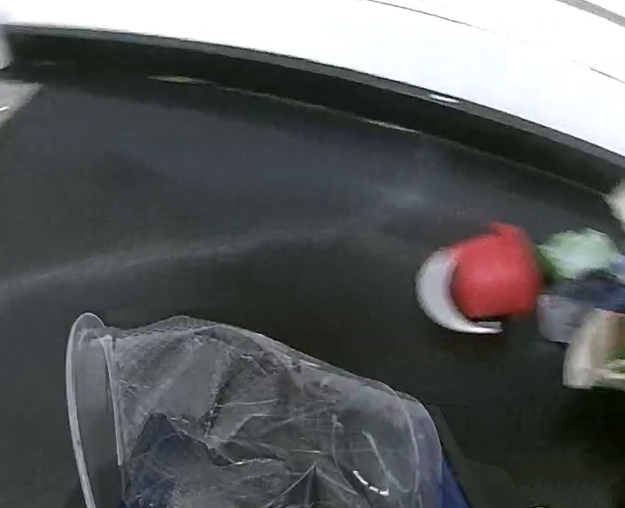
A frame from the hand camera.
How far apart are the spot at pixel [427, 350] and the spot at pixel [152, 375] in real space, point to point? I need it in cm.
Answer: 26.1 centimetres
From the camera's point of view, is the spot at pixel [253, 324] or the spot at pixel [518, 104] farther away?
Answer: the spot at pixel [518, 104]
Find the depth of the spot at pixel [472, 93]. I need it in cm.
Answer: 45.7 centimetres
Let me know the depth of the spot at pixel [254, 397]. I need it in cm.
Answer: 11.0 centimetres
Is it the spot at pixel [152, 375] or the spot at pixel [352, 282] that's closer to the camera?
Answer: the spot at pixel [152, 375]
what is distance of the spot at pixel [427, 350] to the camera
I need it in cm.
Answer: 34.3 centimetres
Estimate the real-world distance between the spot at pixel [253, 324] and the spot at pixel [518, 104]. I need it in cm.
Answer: 31.3 centimetres
